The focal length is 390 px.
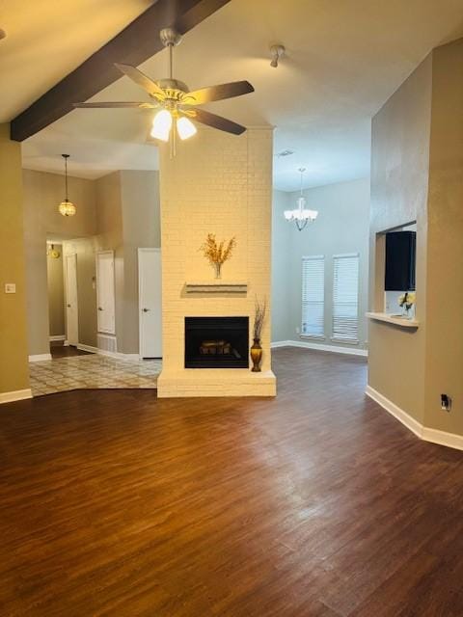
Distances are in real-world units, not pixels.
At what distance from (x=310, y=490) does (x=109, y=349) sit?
6020mm

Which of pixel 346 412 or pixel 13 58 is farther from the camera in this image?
pixel 346 412

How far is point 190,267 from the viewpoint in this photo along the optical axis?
5.40 m

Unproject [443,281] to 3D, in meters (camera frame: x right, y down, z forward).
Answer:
(1.90, -0.25, 3.55)

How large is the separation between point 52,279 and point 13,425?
257 inches

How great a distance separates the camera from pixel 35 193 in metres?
7.44

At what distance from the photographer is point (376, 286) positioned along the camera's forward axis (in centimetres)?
492

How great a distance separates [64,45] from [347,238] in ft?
20.4

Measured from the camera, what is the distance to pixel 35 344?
24.7 feet

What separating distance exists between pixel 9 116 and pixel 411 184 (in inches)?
182

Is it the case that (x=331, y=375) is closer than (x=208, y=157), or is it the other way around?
(x=208, y=157)

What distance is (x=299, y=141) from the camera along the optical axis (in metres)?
5.86

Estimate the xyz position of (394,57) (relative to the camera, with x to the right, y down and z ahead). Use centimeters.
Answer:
(151, -233, 366)

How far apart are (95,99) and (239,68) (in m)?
1.70

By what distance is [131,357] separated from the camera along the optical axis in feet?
24.8

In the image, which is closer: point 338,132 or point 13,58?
point 13,58

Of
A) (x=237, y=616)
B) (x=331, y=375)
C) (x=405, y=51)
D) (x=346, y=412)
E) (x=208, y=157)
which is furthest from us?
(x=331, y=375)

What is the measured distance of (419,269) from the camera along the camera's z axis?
3822 millimetres

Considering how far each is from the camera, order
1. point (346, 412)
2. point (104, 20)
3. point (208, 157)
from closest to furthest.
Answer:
point (104, 20)
point (346, 412)
point (208, 157)

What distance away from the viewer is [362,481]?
2902 millimetres

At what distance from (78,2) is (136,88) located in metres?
1.48

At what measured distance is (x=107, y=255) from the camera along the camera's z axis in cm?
790

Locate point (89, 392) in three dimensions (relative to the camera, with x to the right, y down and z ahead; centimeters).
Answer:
(-193, 115, 536)
